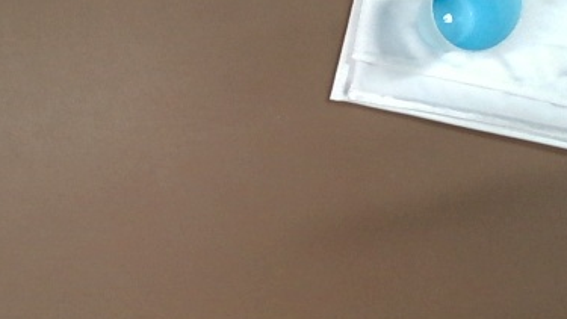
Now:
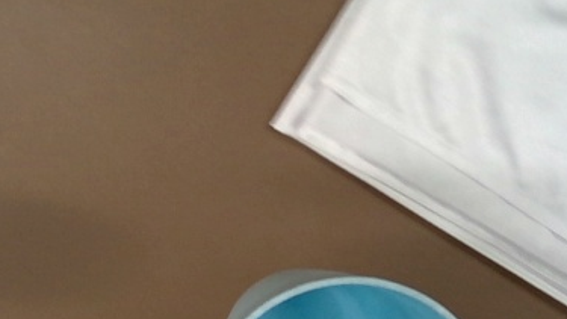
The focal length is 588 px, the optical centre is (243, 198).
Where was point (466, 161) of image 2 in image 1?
[471, 75]
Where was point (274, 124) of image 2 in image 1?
[332, 97]
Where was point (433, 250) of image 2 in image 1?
[470, 145]
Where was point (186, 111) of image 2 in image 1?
[271, 108]
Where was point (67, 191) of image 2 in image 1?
[211, 187]
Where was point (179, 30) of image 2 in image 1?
[249, 58]
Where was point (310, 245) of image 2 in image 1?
[383, 169]
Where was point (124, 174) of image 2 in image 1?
[244, 163]
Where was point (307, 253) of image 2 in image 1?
[382, 175]
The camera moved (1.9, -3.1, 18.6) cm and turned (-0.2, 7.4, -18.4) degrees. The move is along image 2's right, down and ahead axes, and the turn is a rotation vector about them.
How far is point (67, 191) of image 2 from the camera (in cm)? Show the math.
In image 1: (211, 187)
Lens distortion: small
With the camera's turn undone = (211, 187) rotated by (0.2, -7.4, 18.4) degrees = (141, 163)
Parallax in x = 141 - 67 = 74 px
Pixels from centre = 141 - 243 = -102 px
Depth = (focal length * move right - pixels from centre * move ahead) / parallax = (588 * 1.9 - (-102) * 18.6) / 74 = (1117.2 - (-1897.2)) / 74 = 3014.4 / 74 = 40.7 cm
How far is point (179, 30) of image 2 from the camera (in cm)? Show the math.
In image 1: (249, 58)
Lens distortion: small
With the camera's turn undone = (249, 58) rotated by (0.2, -7.4, 18.4) degrees = (219, 53)
Parallax in x = 219 - 179 = 40 px
Pixels from centre = 219 - 243 = -24 px
Depth = (focal length * move right - pixels from centre * move ahead) / parallax = (588 * 1.9 - (-24) * 18.6) / 40 = (1117.2 - (-446.4)) / 40 = 1563.6 / 40 = 39.1 cm
